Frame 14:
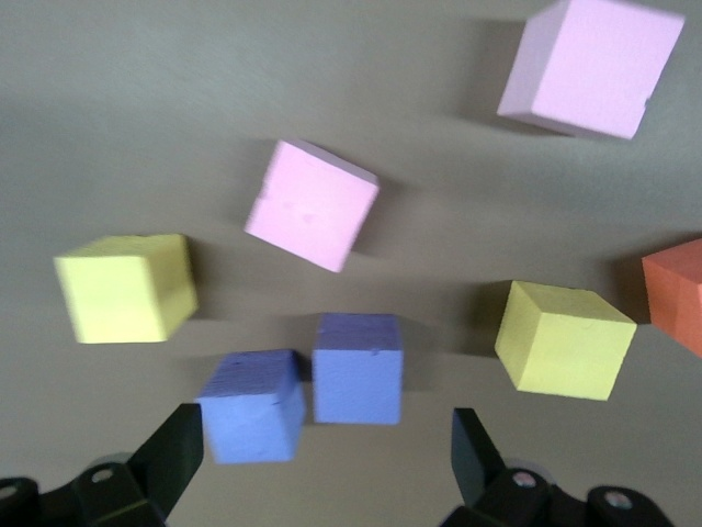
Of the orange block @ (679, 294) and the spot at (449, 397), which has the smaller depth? orange block @ (679, 294)
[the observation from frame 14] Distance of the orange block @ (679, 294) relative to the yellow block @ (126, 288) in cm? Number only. 36.8
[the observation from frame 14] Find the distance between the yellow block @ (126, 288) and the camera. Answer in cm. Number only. 27.4
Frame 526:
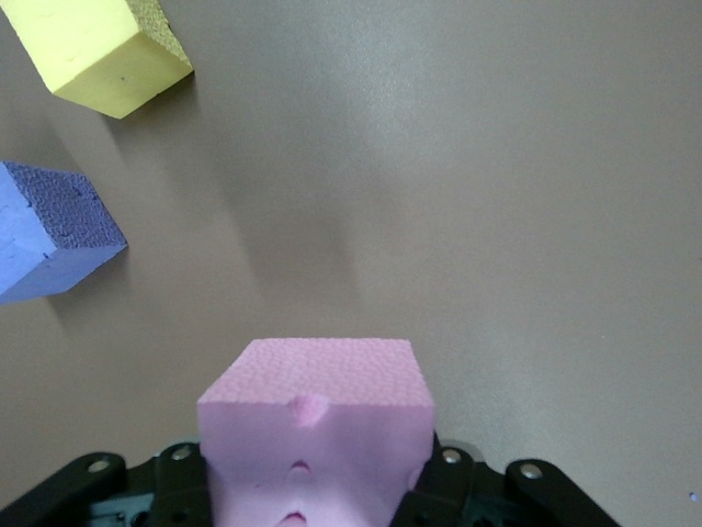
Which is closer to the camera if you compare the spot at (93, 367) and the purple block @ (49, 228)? purple block @ (49, 228)
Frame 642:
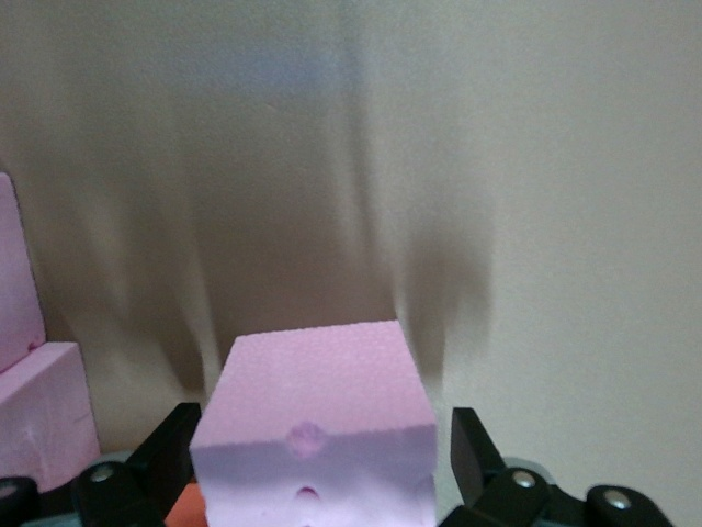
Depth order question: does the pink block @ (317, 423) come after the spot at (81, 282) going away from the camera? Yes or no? No.
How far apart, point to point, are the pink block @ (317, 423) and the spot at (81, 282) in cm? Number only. 10.0
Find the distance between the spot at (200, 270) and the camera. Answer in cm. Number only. 14.6
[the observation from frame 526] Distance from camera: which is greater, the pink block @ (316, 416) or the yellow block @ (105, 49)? yellow block
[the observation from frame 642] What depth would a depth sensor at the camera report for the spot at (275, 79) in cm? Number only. 13.1
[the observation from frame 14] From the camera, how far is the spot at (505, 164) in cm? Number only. 29.8
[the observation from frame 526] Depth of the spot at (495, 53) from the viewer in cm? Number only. 25.6
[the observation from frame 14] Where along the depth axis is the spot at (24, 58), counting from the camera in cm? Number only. 28.6
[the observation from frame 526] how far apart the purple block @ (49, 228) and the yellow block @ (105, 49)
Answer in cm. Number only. 10.2
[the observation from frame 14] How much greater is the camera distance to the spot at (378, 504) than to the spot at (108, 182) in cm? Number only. 9.0
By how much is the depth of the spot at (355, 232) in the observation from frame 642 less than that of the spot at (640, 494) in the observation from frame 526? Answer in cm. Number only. 13.3
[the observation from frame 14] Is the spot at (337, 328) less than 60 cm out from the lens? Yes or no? Yes.
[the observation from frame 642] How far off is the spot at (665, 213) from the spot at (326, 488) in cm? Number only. 14.5
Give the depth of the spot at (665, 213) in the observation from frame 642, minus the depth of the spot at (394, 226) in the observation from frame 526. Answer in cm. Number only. -12.5
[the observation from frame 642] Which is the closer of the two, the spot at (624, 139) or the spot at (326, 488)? spot at (326, 488)
